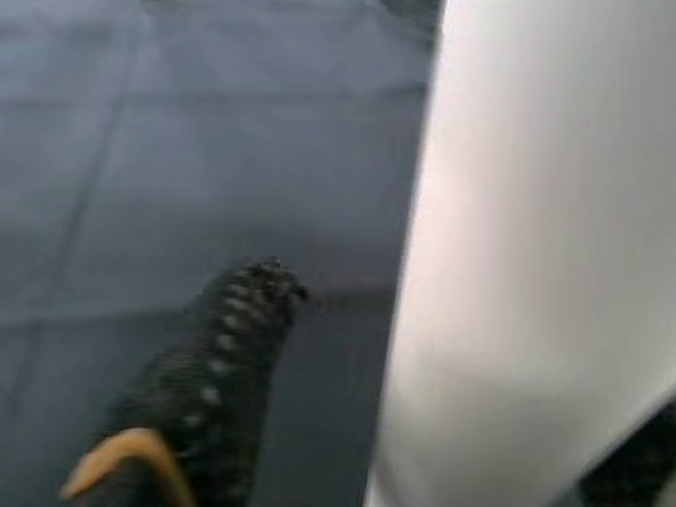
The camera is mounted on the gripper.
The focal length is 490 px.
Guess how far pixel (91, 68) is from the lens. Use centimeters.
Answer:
~35.0 centimeters
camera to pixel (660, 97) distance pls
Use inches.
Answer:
~1.4 inches
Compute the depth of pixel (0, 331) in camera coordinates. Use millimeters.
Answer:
~183 millimeters
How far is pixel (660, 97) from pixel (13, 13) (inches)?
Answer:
~20.1 inches
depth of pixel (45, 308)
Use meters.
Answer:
~0.193 meters
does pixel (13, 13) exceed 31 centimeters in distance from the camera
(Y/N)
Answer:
Y
